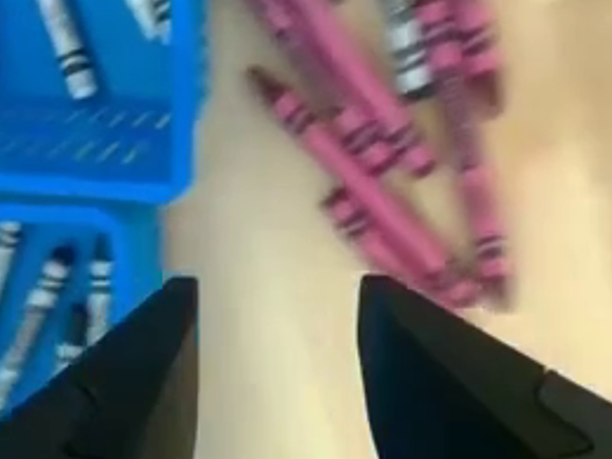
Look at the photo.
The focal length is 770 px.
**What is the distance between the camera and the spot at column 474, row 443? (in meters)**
0.075 m, roughly.

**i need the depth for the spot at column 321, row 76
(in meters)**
That's 0.212 m.

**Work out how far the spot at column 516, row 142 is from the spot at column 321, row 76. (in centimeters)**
I'd say 5.6 cm.

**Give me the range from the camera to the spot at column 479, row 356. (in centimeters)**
8.2 cm.

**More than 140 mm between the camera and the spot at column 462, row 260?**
yep

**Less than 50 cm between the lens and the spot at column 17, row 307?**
yep

